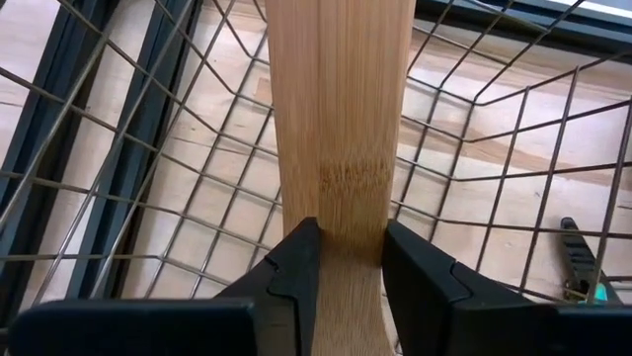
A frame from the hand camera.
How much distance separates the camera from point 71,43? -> roughly 19.7 cm
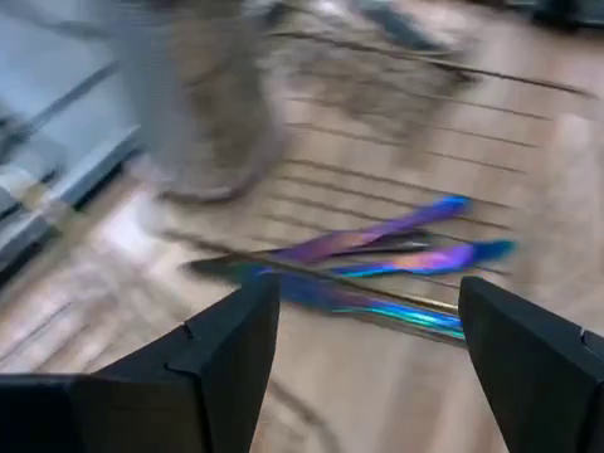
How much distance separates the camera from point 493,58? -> roughly 54.2 cm
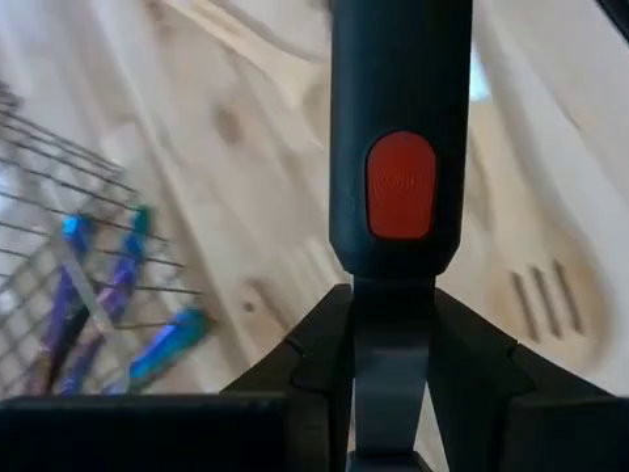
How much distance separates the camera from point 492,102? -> roughly 27.1 cm
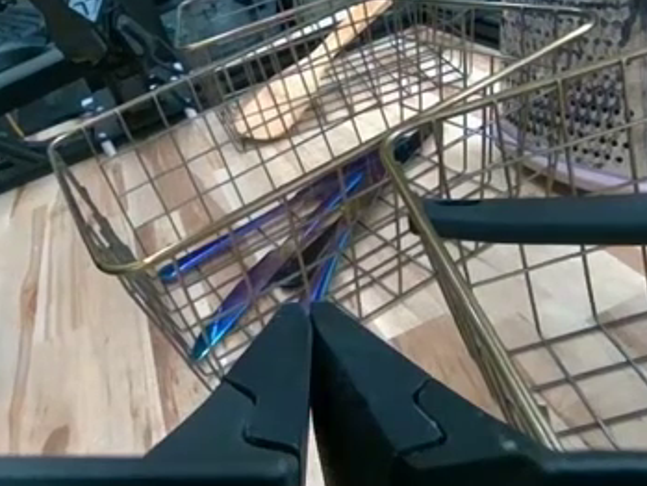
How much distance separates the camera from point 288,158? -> roughly 56.0 cm
